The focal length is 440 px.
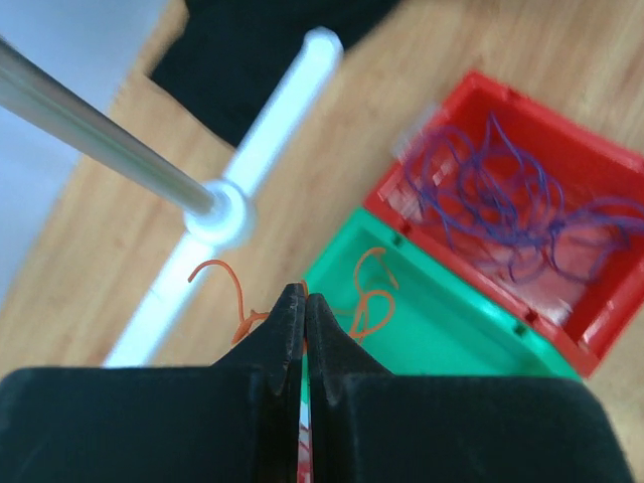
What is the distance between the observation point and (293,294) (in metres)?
0.139

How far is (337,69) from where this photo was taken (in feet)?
1.319

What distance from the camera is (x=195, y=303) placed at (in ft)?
1.266

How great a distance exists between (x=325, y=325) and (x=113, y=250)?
37.0 centimetres

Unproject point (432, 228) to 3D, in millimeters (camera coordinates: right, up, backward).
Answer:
(87, 10, -348)

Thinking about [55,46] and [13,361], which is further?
[13,361]

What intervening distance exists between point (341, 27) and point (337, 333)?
352 mm

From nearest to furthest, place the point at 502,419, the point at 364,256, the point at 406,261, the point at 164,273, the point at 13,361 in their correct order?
the point at 502,419 → the point at 406,261 → the point at 364,256 → the point at 164,273 → the point at 13,361

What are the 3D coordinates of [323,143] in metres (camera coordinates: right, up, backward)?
(0.001, 0.088, -0.390)

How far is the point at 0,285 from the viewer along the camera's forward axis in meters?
0.425

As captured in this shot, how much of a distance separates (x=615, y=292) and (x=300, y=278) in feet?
0.735

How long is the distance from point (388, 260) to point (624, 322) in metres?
0.154

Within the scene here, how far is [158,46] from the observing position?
453 millimetres

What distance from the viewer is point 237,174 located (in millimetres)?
379

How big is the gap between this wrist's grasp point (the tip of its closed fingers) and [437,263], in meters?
0.146

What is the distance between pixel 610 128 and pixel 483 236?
5.06 inches

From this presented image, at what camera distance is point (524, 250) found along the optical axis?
33.2cm

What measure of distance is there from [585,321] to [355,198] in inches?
7.47

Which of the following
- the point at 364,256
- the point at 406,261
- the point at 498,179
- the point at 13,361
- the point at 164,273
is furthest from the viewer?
the point at 13,361

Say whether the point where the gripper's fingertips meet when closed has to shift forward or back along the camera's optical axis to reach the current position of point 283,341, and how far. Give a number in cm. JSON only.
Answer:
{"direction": "back", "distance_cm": 5.3}

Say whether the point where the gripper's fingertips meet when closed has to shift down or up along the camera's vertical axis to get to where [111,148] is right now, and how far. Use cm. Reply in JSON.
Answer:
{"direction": "up", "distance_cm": 7.1}

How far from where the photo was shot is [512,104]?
0.282m

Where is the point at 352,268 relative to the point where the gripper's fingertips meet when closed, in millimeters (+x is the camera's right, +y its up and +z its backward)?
(28, 0, -179)

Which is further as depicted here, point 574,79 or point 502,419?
point 574,79

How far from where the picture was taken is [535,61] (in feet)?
1.192

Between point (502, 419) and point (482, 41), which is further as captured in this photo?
point (482, 41)

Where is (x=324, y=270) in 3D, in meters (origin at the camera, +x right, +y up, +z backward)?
(0.001, -0.019, -0.286)
